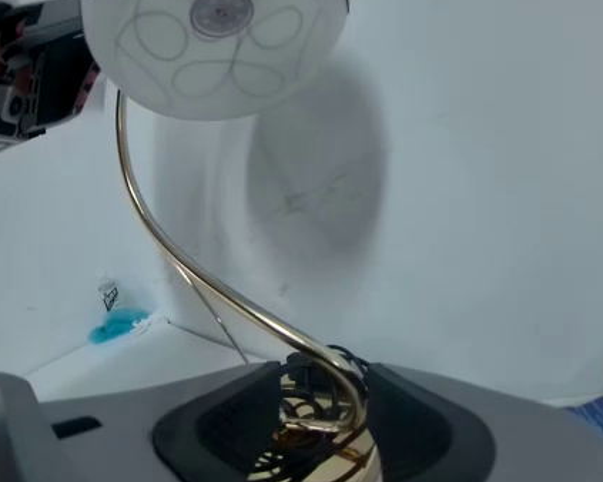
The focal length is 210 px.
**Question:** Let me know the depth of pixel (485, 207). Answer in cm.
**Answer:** around 10.1 centimetres

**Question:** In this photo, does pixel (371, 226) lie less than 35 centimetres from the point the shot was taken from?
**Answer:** yes

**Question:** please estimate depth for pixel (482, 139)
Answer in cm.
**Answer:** around 9.3 centimetres

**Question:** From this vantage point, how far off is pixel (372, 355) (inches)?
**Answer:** around 6.6 inches

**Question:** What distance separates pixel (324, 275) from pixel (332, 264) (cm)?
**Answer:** around 1.4 centimetres

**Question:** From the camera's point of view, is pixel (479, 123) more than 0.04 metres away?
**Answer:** yes

